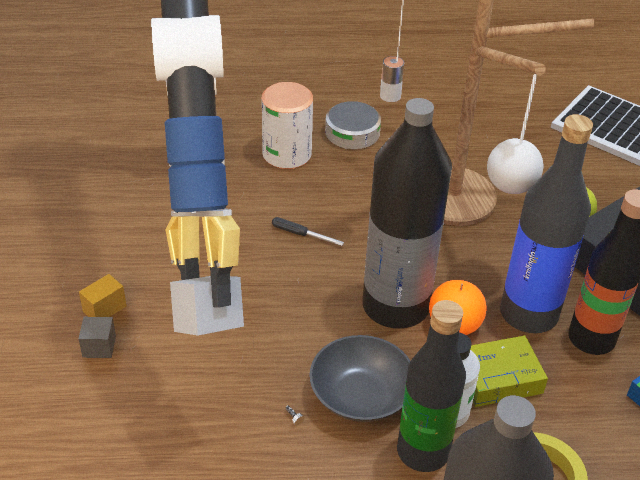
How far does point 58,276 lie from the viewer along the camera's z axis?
1280 millimetres

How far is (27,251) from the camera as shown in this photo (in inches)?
51.63

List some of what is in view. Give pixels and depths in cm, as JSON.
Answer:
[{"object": "bottle", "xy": [549, 236], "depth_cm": 111.8}]

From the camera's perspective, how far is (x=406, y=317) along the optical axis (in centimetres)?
121.7

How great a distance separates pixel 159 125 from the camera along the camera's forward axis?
4.987 feet

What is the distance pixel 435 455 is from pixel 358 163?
0.54 m

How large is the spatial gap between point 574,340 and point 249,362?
404 mm

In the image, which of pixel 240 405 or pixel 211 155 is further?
pixel 240 405

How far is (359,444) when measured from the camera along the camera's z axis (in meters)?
1.10

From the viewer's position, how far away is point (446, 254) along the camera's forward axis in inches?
52.36

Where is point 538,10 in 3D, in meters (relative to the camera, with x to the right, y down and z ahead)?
(0.404, -0.424, 1.804)

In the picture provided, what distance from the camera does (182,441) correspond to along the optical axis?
1.10m

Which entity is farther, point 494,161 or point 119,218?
point 119,218

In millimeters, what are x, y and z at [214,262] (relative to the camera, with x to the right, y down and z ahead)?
(-105, 22, 971)

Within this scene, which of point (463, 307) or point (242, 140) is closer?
point (463, 307)

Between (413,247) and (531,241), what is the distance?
0.453 ft

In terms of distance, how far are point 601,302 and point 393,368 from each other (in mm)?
257

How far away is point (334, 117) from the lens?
1.49m
